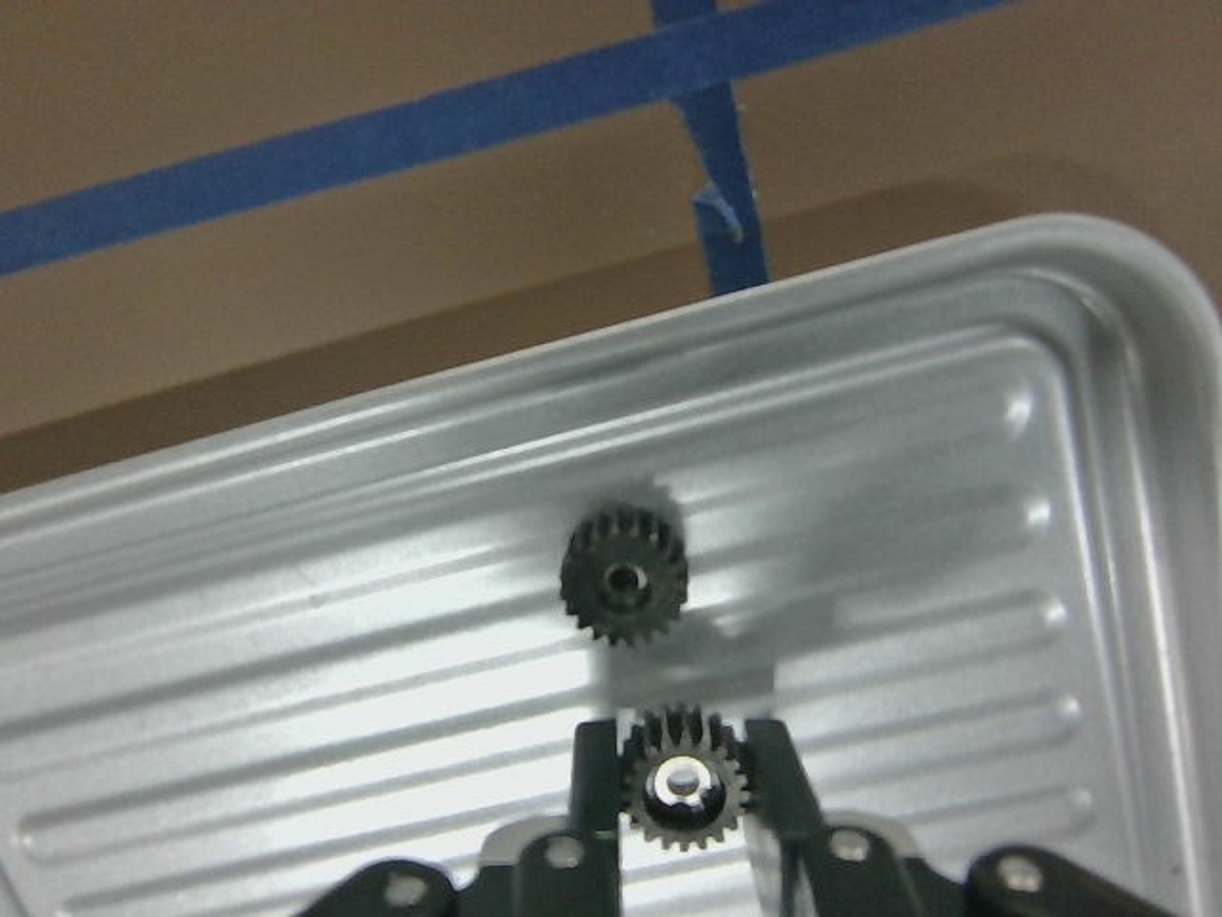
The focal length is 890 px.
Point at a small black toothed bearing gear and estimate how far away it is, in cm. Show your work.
Position in the image: (625, 564)
Endpoints: (625, 507), (625, 640)
Apparent span = 640 - 507 = 133 px
True span ~ 2.2 cm
Distance from the camera = focal length * true span / apparent span = 890 * 2.2 / 133 = 14.7 cm
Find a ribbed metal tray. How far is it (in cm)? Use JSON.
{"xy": [294, 660], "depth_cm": 16.4}
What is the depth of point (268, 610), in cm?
16.1
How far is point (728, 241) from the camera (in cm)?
14.4
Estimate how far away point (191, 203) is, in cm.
14.6
